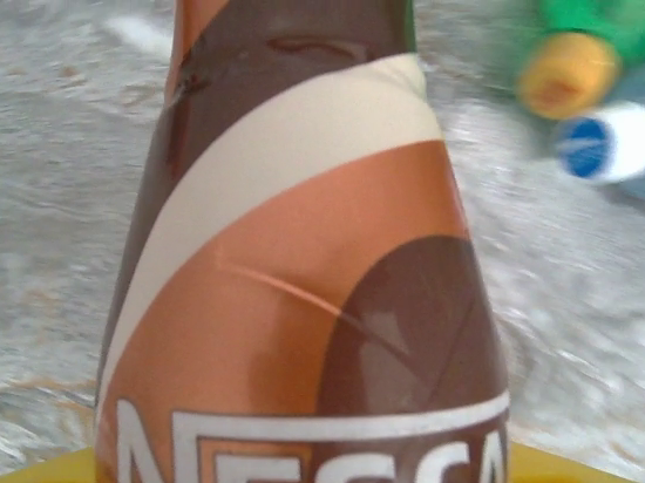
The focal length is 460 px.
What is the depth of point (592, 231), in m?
0.23
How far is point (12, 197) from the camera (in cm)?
16.2
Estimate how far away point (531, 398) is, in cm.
20.8
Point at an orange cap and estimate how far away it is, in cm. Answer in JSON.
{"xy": [571, 73], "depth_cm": 17.8}
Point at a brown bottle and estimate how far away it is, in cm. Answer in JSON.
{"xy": [303, 405], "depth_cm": 5.0}
